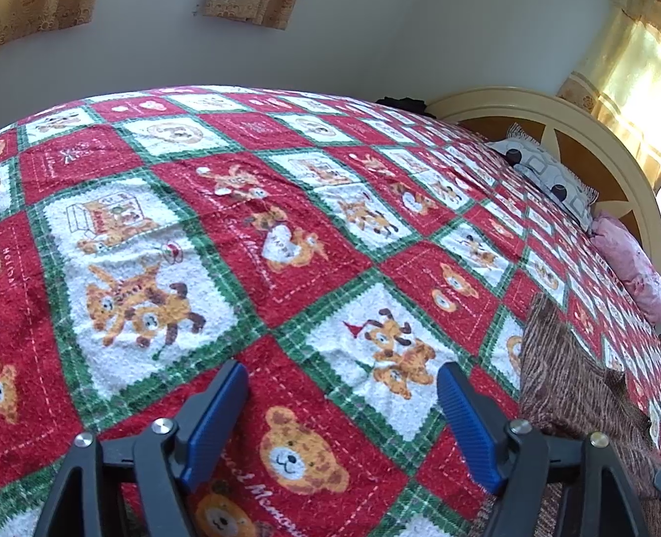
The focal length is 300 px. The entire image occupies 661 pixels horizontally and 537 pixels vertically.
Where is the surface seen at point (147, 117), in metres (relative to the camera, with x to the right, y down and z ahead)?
(-0.179, -0.151, 0.228)

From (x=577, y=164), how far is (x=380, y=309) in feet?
5.466

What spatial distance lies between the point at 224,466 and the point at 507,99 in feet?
5.972

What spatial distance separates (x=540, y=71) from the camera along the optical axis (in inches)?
42.75

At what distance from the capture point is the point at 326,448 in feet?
0.335

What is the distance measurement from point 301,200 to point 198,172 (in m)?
0.078

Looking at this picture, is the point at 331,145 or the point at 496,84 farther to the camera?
the point at 496,84

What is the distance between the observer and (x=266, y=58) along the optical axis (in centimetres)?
108.6

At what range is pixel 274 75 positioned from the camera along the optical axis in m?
1.181

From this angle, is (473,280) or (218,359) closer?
(218,359)

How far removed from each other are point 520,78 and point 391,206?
5.486 ft

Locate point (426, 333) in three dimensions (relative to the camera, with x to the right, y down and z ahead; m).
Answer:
(0.058, 0.039, 0.172)

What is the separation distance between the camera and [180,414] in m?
0.071

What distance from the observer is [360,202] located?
25.5 cm

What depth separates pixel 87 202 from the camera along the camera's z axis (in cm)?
13.4

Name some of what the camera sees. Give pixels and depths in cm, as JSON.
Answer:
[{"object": "quilt", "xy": [298, 255], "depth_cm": 17.3}, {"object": "brown knit garment", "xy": [576, 385], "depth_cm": 17.1}]

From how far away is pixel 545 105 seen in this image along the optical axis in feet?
3.663
